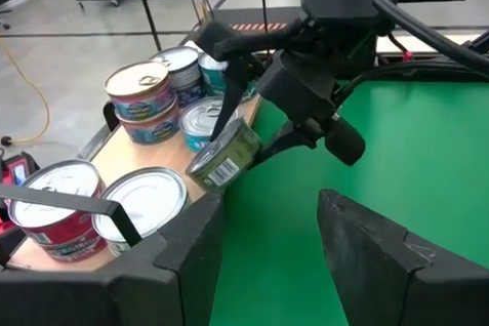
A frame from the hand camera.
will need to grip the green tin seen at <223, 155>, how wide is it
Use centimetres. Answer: 4.6 cm.
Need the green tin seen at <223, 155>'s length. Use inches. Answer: 3.0 in.
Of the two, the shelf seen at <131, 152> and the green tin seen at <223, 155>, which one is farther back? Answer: The shelf.
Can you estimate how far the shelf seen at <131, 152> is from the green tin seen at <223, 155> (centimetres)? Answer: 19.0 cm.
